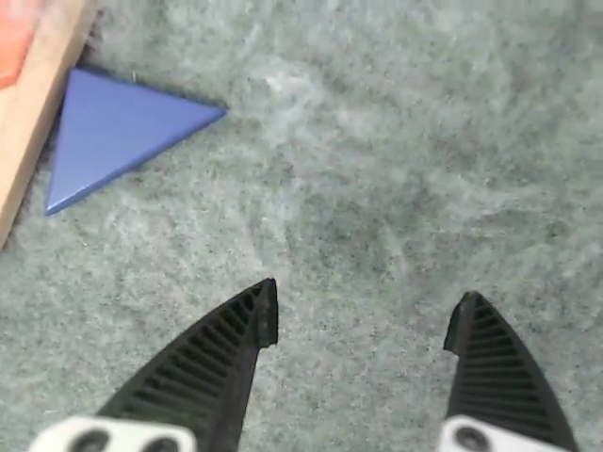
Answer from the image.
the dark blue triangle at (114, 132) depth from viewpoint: 13.4 centimetres
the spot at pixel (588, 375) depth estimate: 16.8 centimetres
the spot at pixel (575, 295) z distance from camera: 16.1 centimetres
